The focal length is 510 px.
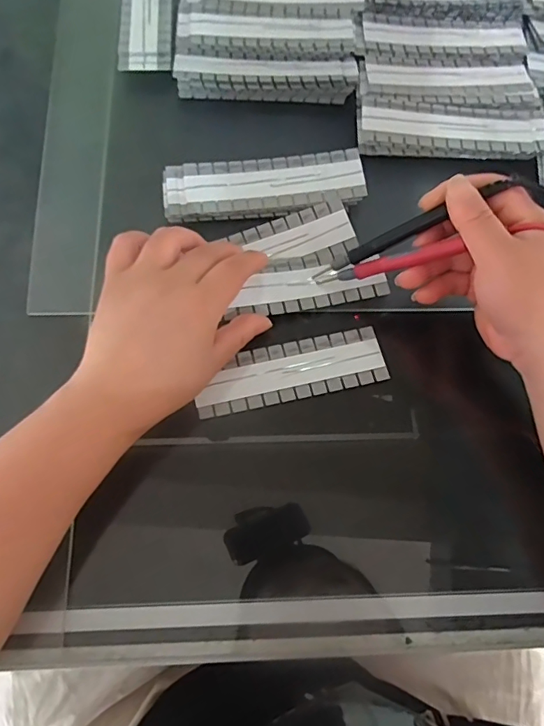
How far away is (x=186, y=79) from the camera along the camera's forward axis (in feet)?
1.261

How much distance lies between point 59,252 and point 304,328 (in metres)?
0.175

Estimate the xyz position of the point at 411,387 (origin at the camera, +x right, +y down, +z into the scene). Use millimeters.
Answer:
(271, 48, 994)

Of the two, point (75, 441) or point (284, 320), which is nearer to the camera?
point (75, 441)

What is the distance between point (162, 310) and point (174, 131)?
0.184 meters

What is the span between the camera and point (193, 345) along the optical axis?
0.277m

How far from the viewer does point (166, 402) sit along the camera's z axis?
0.905 ft

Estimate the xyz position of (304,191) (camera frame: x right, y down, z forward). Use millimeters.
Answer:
(23, -121, 365)

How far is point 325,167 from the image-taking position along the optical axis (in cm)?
36.9

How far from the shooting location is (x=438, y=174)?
39.6 cm

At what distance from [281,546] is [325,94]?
50.1 centimetres

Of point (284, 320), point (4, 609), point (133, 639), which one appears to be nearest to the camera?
point (4, 609)

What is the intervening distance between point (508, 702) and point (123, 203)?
1.685 ft

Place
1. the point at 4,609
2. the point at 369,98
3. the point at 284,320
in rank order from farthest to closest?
1. the point at 369,98
2. the point at 284,320
3. the point at 4,609

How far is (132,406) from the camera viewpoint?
10.60 inches

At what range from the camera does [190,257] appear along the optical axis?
0.295 meters

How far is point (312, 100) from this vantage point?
1.303 feet

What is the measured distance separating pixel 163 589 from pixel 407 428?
0.570 m

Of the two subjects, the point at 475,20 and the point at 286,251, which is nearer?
the point at 286,251

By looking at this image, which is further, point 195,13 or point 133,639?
point 195,13

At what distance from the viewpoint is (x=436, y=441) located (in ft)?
3.280

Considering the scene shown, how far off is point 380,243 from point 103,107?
0.234 metres

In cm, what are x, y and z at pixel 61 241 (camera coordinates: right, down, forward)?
(-14.6, -8.4, 35.5)
